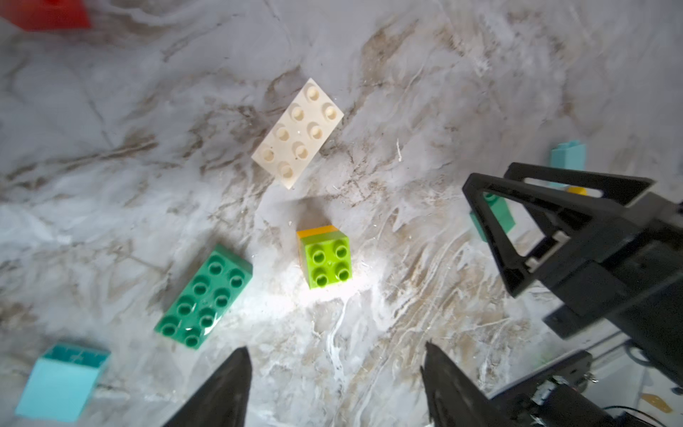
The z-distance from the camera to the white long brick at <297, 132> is 16.2 centimetres.
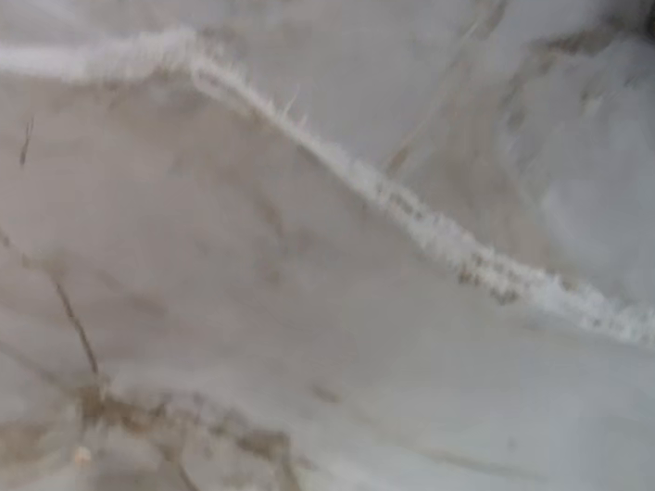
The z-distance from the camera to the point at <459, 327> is 18.8 centimetres.
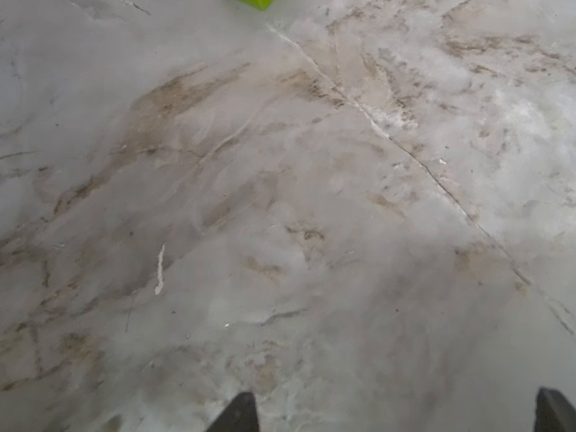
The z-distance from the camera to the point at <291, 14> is 21.6 centimetres.
